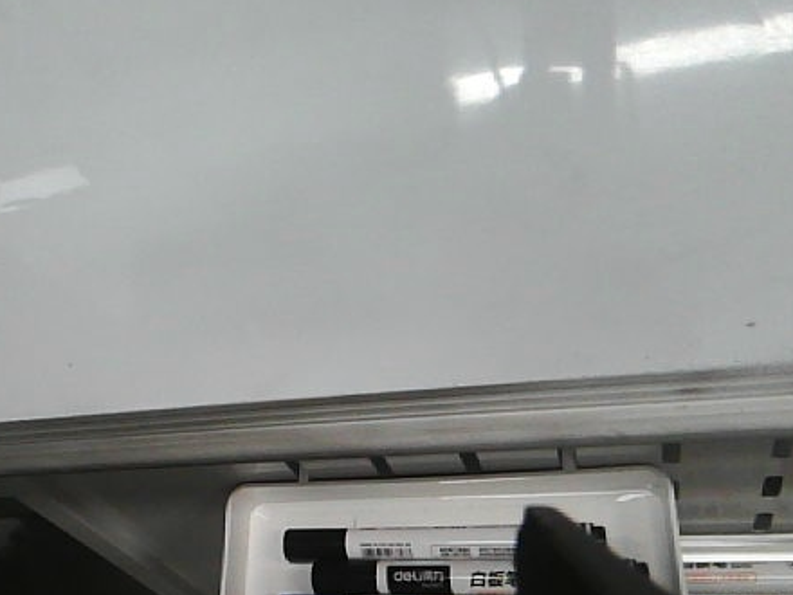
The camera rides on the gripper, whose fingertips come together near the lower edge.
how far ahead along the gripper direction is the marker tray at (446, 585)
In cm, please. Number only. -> 23.7
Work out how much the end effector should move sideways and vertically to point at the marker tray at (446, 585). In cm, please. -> right by 8.2 and down by 17.4
